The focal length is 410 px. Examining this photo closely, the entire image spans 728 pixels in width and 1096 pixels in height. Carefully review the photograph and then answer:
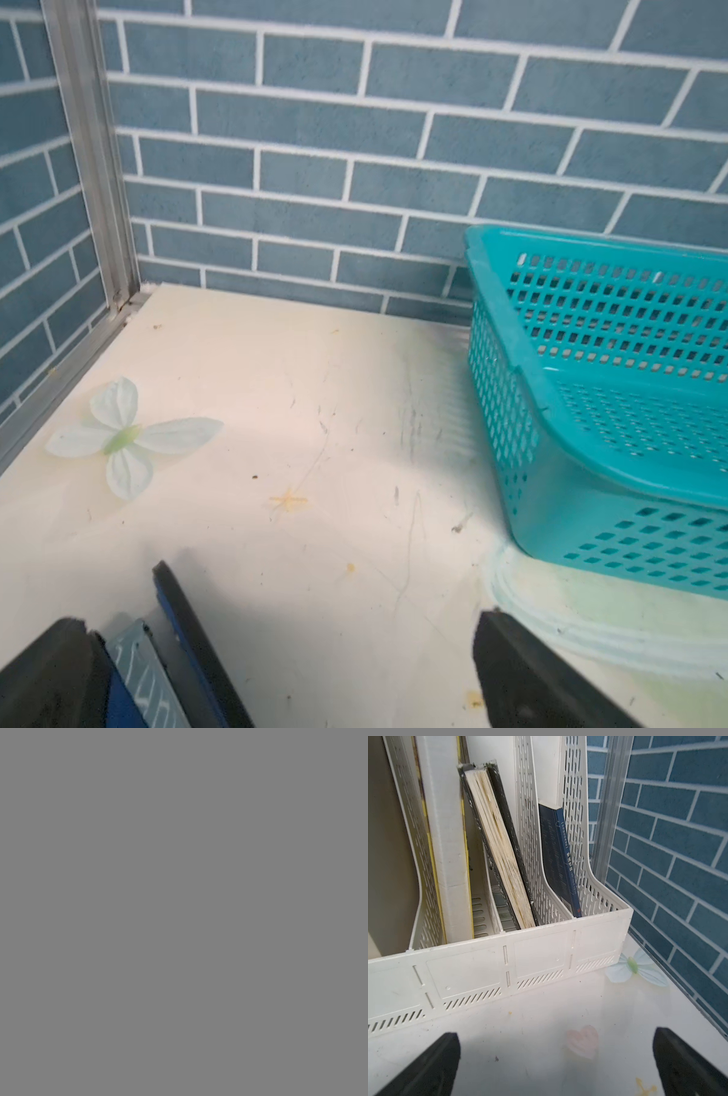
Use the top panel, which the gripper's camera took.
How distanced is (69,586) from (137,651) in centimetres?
5.7

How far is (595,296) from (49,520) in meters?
0.435

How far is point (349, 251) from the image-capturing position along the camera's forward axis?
0.456 metres

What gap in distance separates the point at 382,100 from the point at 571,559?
0.360 metres

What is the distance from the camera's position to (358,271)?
18.43 inches

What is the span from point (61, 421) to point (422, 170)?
0.375 metres

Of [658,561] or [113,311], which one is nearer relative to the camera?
[658,561]

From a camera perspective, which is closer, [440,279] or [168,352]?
[168,352]

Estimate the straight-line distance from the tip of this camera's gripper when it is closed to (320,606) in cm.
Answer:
13.0

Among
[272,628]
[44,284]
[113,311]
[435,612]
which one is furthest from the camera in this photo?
[113,311]

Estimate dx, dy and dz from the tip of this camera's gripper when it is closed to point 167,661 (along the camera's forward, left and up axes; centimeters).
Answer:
(7.3, 6.9, -7.0)

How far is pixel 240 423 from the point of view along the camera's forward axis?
0.291m

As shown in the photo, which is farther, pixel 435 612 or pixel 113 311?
pixel 113 311

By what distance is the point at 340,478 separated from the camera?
0.894 feet

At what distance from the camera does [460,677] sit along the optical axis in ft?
0.644

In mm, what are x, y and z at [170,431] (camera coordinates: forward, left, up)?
(271, 141, -46)

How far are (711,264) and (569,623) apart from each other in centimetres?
29.2

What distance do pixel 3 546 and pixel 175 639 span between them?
11.2 cm

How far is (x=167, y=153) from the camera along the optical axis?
39.9 cm

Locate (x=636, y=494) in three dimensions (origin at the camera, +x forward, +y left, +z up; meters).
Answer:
(0.190, -0.107, -0.051)

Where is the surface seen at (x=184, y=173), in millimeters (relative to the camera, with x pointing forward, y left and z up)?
(410, 191, 187)

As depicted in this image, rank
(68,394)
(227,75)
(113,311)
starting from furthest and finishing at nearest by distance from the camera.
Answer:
(113,311) → (227,75) → (68,394)

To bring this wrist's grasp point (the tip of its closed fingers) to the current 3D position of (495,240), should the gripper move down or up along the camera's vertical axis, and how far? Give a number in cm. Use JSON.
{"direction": "up", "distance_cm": 14.8}

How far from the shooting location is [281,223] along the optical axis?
439 mm

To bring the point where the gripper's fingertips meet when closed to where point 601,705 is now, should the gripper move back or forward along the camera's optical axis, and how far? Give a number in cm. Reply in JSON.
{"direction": "back", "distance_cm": 2.0}

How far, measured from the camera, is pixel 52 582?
0.576 ft

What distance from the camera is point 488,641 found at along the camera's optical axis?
0.089 metres
